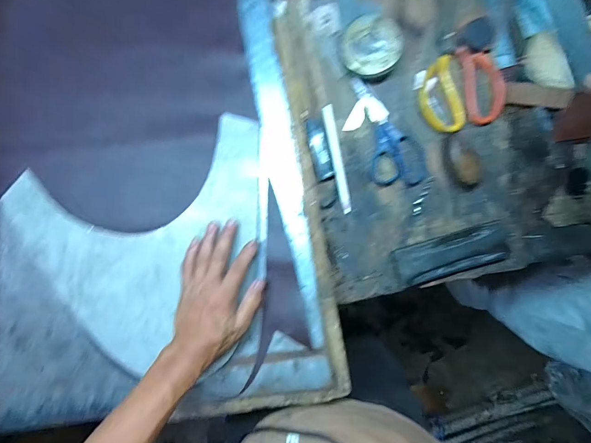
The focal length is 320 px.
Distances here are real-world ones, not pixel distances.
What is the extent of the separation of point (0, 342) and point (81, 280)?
0.147 m

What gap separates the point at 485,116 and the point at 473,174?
0.260 ft

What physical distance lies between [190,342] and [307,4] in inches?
17.86

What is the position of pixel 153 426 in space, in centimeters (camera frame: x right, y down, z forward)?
(-14.1, 20.6, 32.5)

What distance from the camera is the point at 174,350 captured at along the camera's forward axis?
382 millimetres

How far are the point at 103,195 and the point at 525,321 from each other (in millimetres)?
1044

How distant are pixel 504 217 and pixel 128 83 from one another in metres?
0.534

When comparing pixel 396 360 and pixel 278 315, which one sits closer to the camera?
pixel 278 315

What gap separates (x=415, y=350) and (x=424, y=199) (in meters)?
1.129

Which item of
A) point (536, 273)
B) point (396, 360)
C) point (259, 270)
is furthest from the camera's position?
point (396, 360)

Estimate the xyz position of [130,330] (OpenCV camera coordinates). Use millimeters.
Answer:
(-216, 144, 432)

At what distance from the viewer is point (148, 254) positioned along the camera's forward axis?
0.430 meters

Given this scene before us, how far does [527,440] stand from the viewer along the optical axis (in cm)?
118.0

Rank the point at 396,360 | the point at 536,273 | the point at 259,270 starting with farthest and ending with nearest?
the point at 396,360 → the point at 536,273 → the point at 259,270

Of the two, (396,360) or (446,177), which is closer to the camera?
(446,177)

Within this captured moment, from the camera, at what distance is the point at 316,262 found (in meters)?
0.414

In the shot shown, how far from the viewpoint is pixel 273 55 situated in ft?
1.372

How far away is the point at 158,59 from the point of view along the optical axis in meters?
0.466

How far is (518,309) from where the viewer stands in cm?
88.5

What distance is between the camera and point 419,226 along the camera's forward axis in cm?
43.1

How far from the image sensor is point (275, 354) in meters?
0.414

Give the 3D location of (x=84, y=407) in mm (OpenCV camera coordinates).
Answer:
(-280, 247, 434)
